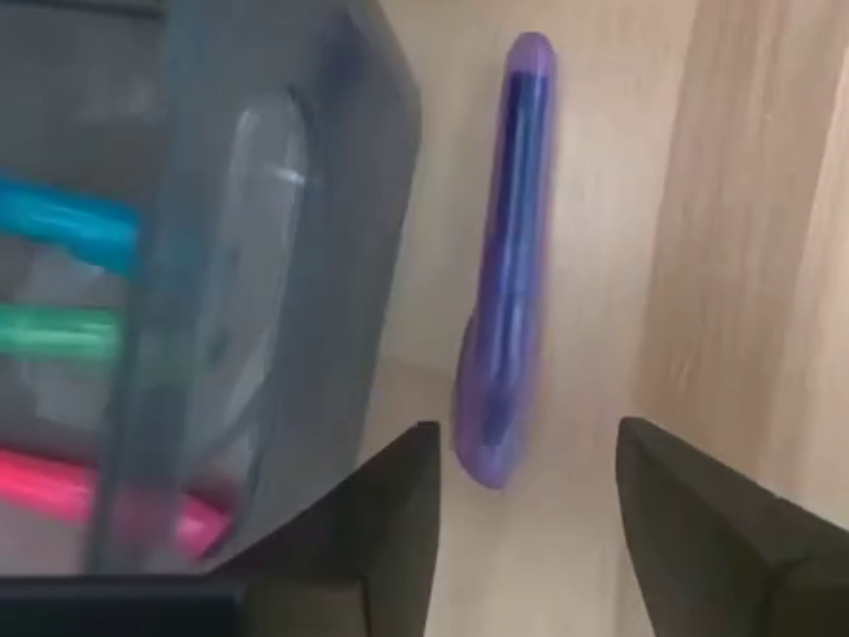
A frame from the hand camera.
Query: After applying np.flipud to the image, which would appear higher, the translucent blue marker at (79, 222) or the pink marker at (45, 485)?
Result: the pink marker
Query: Which horizontal direction in the image must a gripper holding the purple marker at (493, 389) go to deliver it to the translucent blue marker at (79, 222), right or left?
Result: left
Query: Which direction, left or right in the image, do you nudge the purple marker at (493, 389) to move it farther from the pink marker at (45, 485)?
Result: right
Query: If you ran np.fliplr on the photo, which side would the translucent blue marker at (79, 222) appear on, left or right?
Result: right
Query: If this photo were printed and then turned round through a full circle, which side would the green marker at (20, 331) be on, right or left?
Result: left
Query: To line up the gripper with the green marker at (20, 331), which way, right or left, should the gripper be moved in the camera's view?
Result: left
